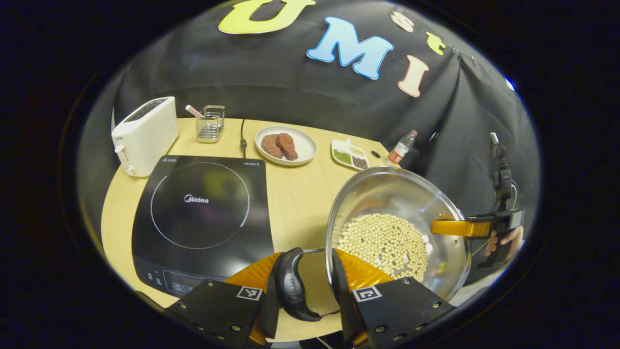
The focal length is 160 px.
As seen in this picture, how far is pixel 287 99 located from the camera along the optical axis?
1.865 ft

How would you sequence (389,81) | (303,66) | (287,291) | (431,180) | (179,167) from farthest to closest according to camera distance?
(431,180), (389,81), (303,66), (179,167), (287,291)

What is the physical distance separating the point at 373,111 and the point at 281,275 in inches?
33.94

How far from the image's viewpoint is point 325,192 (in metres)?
0.442

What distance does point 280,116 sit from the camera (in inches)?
24.67

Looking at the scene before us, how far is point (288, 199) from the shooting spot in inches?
15.04

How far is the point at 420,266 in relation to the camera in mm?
163

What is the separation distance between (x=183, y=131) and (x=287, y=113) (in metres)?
0.456

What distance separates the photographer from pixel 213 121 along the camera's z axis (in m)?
0.384

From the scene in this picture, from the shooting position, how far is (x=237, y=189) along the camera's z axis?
0.974ft

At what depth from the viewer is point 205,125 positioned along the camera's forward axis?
1.223 feet

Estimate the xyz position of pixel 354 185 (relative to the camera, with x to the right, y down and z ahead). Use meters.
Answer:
(0.055, 0.010, 0.185)

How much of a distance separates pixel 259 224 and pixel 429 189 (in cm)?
31.9

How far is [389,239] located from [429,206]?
4.46 inches

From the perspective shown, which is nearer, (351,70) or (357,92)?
(351,70)

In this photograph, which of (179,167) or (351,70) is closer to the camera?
(179,167)

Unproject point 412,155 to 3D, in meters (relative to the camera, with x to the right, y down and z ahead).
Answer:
(0.737, -0.184, 0.928)
